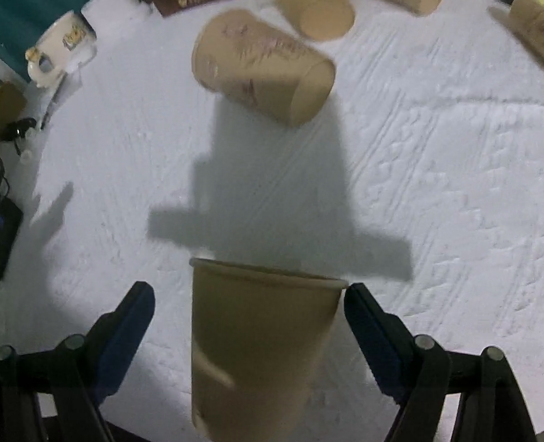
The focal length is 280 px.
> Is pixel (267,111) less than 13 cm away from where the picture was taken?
no
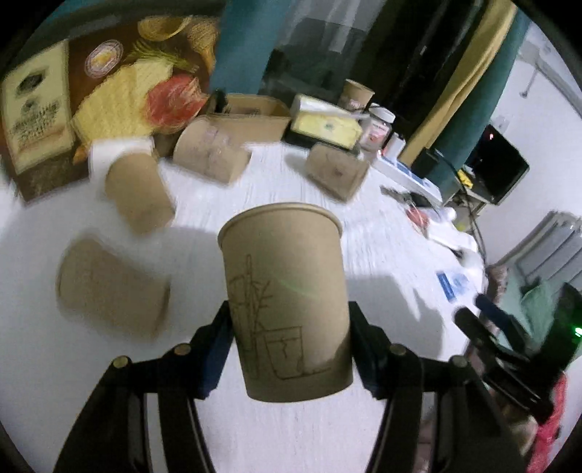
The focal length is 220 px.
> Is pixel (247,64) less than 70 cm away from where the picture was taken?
yes
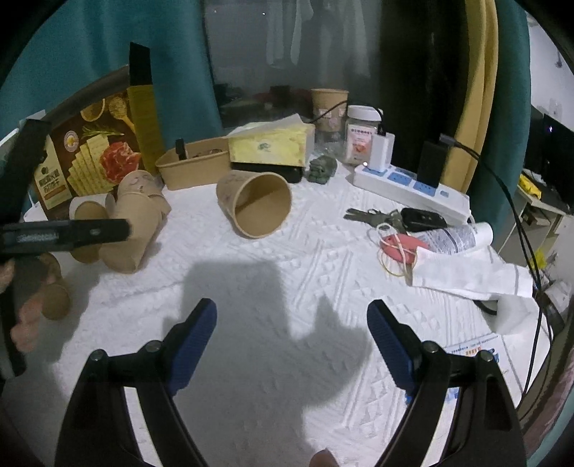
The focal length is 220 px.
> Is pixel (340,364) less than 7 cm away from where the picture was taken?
no
